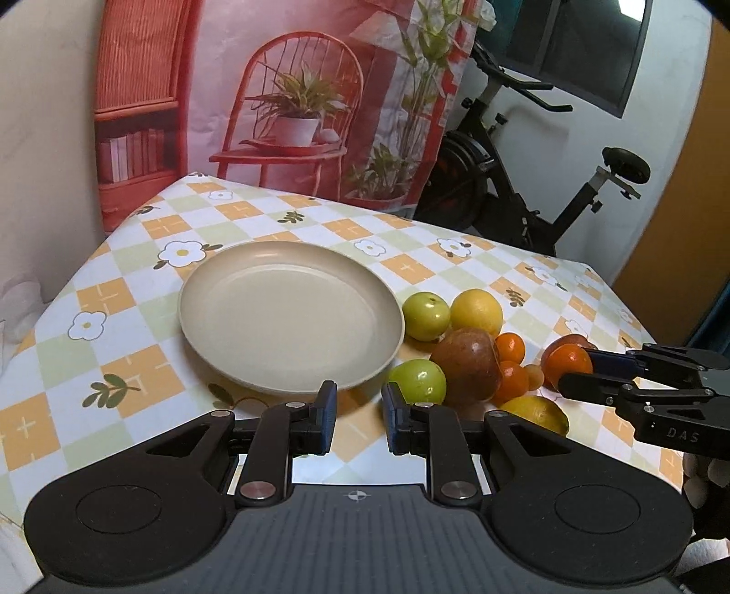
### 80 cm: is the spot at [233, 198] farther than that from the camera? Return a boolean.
False

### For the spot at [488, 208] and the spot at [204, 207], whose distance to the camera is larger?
The spot at [488, 208].

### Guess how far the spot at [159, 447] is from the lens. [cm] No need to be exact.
~7 cm.

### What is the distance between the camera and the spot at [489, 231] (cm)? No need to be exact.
~141 cm.

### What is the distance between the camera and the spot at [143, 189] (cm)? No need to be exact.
~63 cm.

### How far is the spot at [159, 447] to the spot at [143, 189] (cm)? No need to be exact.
~76 cm.

